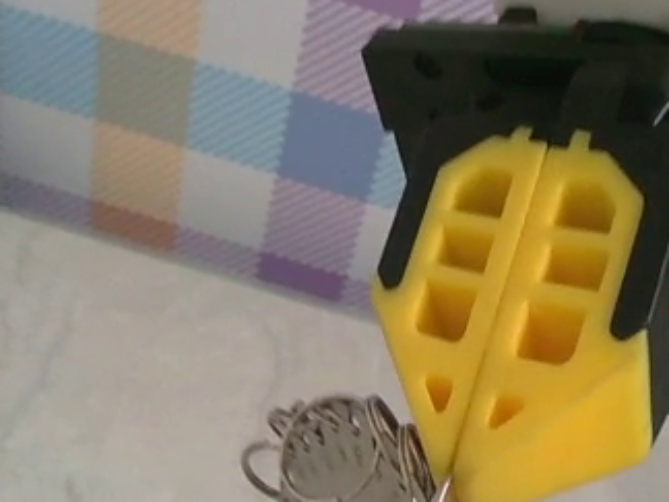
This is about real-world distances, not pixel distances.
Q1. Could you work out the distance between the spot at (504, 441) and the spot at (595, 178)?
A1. About 4.8 centimeters apart.

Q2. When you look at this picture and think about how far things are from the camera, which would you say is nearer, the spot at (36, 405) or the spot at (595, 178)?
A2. The spot at (595, 178) is closer to the camera.

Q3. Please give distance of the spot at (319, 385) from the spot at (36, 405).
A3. Just about 21.0 centimeters.

